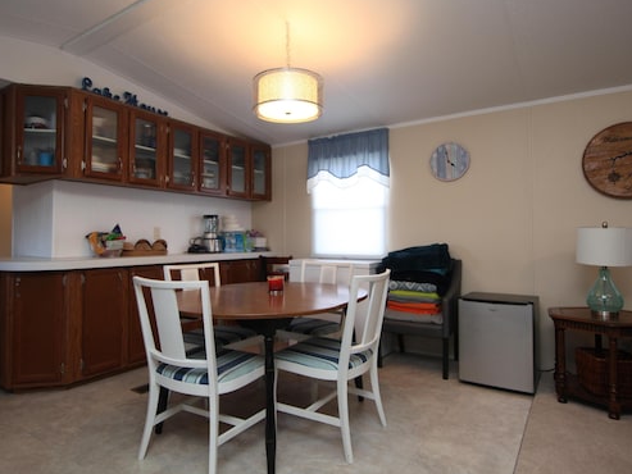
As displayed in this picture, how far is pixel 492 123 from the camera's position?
11.6ft

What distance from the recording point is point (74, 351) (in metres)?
2.78

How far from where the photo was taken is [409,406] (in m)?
2.64

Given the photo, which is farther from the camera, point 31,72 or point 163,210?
point 163,210

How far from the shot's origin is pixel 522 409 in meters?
2.65

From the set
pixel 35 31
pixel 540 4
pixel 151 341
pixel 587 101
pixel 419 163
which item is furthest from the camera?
pixel 419 163

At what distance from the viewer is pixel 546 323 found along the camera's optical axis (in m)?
3.33

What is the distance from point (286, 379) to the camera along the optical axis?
304 cm

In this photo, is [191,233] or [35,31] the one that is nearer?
[35,31]

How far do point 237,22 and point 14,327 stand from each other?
2581 millimetres

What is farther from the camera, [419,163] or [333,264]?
[419,163]

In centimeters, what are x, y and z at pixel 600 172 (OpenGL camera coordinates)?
(212, 49, -315)

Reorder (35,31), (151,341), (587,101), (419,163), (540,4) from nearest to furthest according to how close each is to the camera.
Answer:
1. (151,341)
2. (540,4)
3. (35,31)
4. (587,101)
5. (419,163)

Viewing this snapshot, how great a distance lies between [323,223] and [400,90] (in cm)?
165

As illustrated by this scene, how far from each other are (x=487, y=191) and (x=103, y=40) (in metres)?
3.37

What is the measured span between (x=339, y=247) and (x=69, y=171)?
263cm

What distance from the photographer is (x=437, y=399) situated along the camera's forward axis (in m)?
2.79

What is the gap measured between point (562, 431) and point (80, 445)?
8.60 feet

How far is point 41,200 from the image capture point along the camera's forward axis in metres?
3.15

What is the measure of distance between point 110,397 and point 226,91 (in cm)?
264

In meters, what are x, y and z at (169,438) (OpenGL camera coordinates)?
(-0.79, -1.09, -2.13)

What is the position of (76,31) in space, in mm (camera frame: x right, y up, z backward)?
(-1773, 1521, -2785)

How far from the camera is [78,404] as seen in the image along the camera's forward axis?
252 cm
